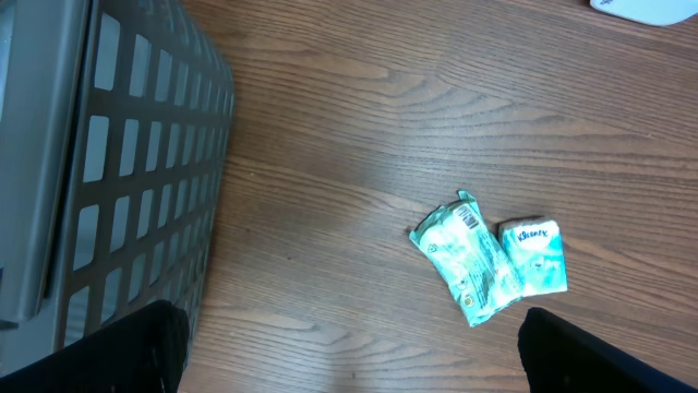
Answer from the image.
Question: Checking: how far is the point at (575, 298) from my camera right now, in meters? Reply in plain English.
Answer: The point at (575, 298) sits 0.389 meters from the camera.

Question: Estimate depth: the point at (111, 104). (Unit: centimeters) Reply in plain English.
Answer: The point at (111, 104) sits 13.6 centimeters from the camera.

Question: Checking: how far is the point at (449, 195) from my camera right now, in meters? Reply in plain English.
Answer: From where the picture was taken, the point at (449, 195) is about 0.375 meters away.

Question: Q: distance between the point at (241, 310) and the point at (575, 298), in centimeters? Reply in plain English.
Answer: The segment joining the point at (241, 310) and the point at (575, 298) has a length of 37.2 centimeters.

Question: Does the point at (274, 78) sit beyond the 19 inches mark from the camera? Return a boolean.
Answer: false

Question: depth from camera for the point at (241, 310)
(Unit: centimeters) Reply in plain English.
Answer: The range from the camera to the point at (241, 310) is 39.6 centimeters.

